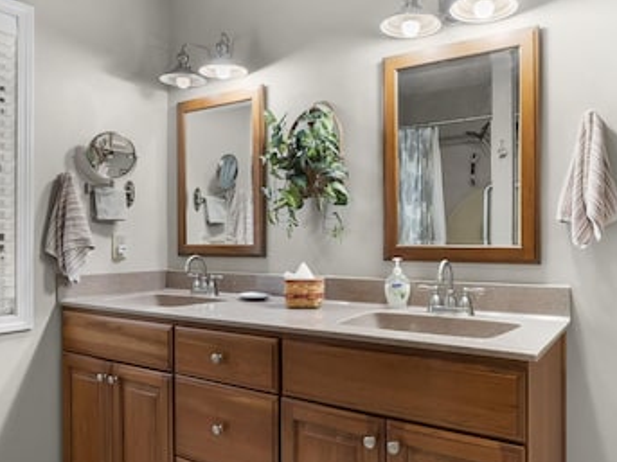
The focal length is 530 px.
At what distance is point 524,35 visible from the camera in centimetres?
176

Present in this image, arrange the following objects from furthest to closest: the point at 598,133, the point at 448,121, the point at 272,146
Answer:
the point at 272,146
the point at 448,121
the point at 598,133

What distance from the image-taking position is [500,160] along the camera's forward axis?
1823mm

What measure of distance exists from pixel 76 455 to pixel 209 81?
71.4 inches

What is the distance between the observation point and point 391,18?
73.8 inches

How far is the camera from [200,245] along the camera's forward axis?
270 centimetres

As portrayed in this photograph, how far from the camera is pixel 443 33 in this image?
194 cm

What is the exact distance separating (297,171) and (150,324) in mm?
838

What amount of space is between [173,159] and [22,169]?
2.50 ft

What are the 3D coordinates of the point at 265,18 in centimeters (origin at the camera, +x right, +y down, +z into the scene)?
(-20, -99, 247)

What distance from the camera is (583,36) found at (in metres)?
1.67

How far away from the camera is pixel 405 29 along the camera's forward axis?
74.8 inches

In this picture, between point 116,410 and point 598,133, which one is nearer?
point 598,133

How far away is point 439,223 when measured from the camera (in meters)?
1.96

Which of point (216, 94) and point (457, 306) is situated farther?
point (216, 94)

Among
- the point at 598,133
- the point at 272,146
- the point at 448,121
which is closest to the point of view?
the point at 598,133

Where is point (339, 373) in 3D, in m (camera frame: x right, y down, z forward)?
(0.09, 0.41, 1.52)

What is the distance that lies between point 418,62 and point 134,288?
1.73 m

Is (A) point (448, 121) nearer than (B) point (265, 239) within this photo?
Yes

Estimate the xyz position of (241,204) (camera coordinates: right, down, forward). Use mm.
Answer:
(-315, -132, 2557)

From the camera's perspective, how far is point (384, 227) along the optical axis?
2.08 m

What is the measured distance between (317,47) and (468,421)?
5.42ft

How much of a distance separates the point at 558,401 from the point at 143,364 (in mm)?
1458
